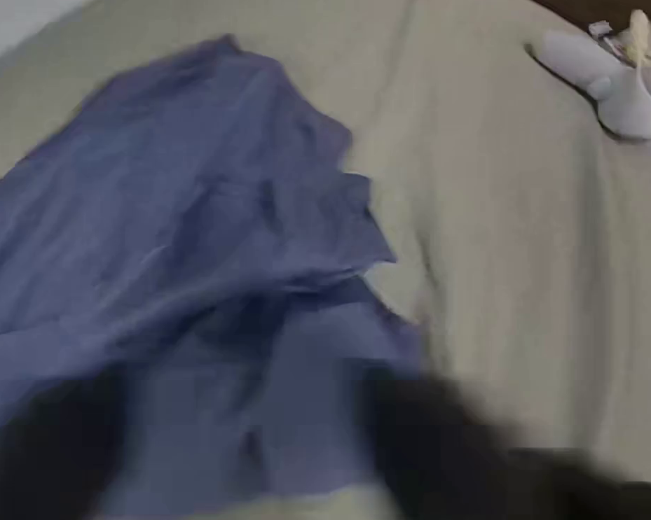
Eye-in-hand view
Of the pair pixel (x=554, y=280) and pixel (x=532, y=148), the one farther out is pixel (x=532, y=148).
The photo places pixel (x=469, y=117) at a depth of 26.6cm.
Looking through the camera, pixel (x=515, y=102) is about 26.6cm away.
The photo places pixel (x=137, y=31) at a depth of 46.2cm.
